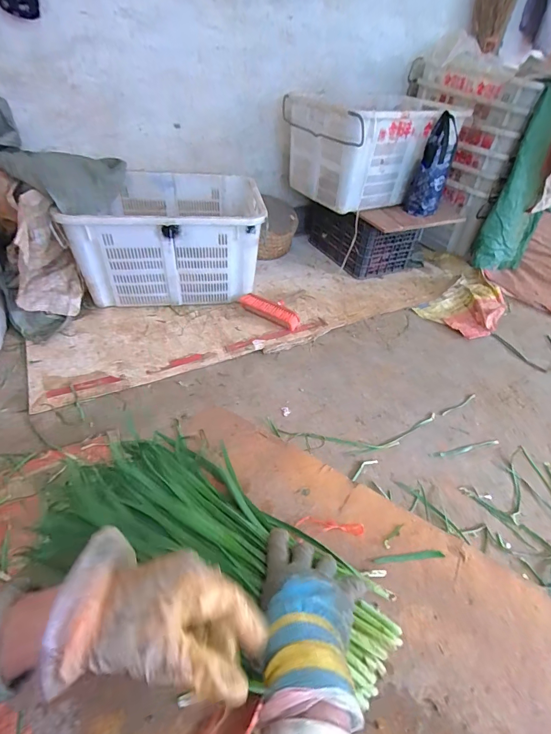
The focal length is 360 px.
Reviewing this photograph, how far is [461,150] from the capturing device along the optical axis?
67.99 inches

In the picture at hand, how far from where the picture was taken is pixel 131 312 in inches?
52.65

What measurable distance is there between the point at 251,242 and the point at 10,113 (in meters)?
0.860

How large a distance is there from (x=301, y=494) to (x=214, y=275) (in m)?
1.000

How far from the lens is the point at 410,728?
33.4 centimetres

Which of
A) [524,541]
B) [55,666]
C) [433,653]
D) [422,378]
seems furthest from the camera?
[422,378]

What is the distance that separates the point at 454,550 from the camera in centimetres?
46.0

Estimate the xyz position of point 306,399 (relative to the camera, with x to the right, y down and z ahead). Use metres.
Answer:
(0.094, 0.098, 1.097)

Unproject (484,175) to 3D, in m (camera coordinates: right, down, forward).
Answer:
(0.966, -0.884, 1.660)

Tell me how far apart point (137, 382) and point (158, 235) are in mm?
484

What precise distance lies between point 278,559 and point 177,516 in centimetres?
13.0

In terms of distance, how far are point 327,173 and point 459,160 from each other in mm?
760

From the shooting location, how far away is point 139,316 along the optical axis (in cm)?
132.8

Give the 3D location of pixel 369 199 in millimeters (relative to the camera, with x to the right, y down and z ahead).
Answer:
(400, -709, 1522)

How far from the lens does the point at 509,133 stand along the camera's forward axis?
1.539 metres

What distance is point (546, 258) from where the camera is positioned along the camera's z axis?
6.837ft

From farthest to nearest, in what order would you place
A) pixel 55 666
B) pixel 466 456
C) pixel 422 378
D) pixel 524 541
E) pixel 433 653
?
pixel 422 378, pixel 466 456, pixel 524 541, pixel 433 653, pixel 55 666

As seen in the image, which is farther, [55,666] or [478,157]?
[478,157]

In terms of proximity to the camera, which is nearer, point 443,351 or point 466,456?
point 466,456

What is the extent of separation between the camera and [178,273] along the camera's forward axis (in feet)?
4.199

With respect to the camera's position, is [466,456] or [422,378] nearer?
[466,456]

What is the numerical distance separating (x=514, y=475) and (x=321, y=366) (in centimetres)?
61.4

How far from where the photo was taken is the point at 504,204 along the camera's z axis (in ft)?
5.170
